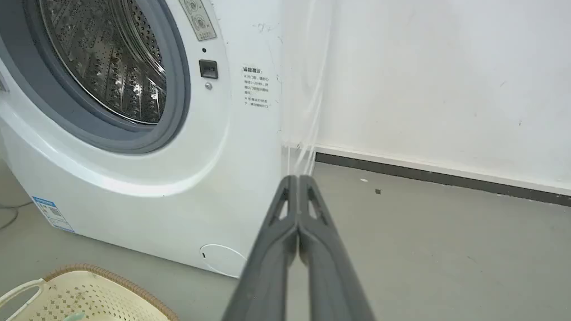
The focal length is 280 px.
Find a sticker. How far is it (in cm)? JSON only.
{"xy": [257, 99], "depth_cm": 32.9}
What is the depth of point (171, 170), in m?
0.472
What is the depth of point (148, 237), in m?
0.594
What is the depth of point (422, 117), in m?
0.805
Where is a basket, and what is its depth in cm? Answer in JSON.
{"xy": [81, 288], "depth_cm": 50.2}
